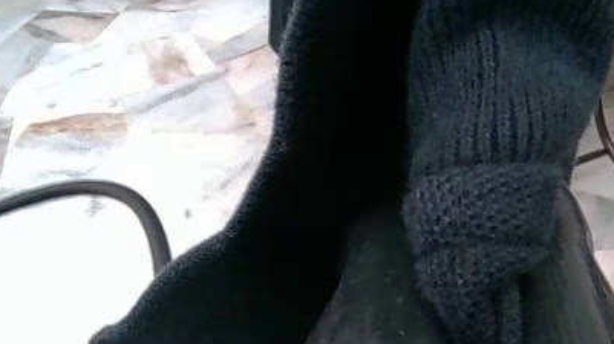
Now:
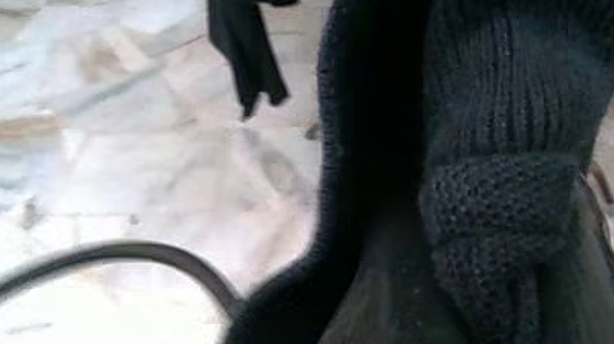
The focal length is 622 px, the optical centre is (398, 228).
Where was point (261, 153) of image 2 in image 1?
hidden
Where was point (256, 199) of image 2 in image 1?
hidden
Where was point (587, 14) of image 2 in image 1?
on the gripper
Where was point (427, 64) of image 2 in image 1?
on the gripper
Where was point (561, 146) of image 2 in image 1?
on the gripper
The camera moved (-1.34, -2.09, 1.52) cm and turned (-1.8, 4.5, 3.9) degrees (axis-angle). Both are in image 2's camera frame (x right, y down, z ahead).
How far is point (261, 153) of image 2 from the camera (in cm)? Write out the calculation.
Match in image 1: hidden, so can't triangulate
Estimated depth: about 145.7 cm
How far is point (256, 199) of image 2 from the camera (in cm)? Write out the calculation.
Match in image 1: hidden, so can't triangulate
Estimated depth: about 135.2 cm
